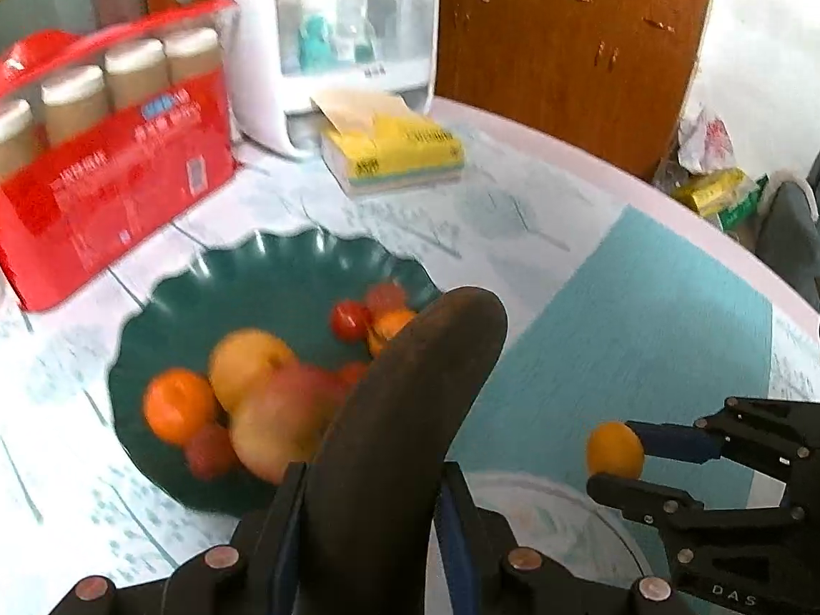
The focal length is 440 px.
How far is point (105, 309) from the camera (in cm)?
33.5
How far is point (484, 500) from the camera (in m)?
0.240
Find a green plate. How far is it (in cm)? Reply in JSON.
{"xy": [279, 284], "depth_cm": 33.9}
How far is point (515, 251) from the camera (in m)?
0.380
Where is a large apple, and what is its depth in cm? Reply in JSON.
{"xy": [282, 420], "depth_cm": 19.7}
